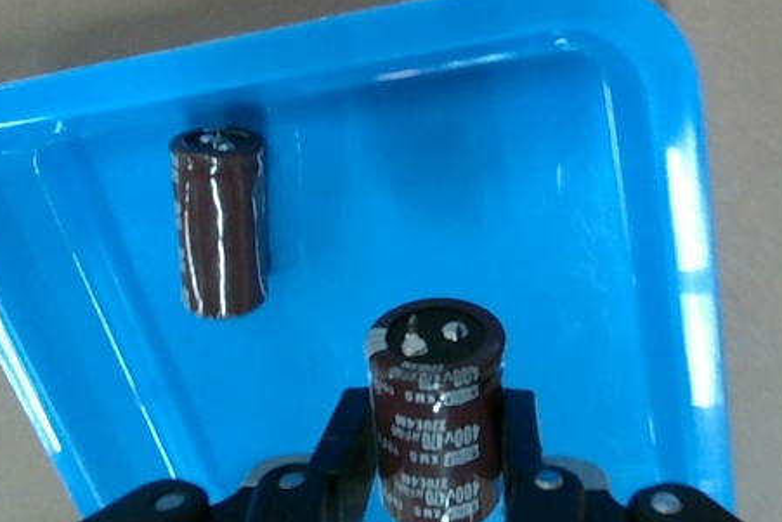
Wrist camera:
> What distance separates the tray from the camera in cm? Roughly is fine. Use a full sentence.
The tray is at a depth of 19 centimetres.
> How long is the dark brown electrolytic capacitor physically in cm? Roughly is fine. Use a full sentence.
The overall length of the dark brown electrolytic capacitor works out to 6 centimetres.
> What's the minimum gripper opening that fits around the dark brown electrolytic capacitor in cm? Roughly is fine. Use a full sentence.
For the dark brown electrolytic capacitor, the width is 3 centimetres.
> How far apart are the tray at (684, 228) and the dark brown electrolytic capacitor at (219, 224) in real space, point to point in cm? Roughly is fine. Use a full sentence.
A straight line from the tray to the dark brown electrolytic capacitor would be 15 centimetres long.
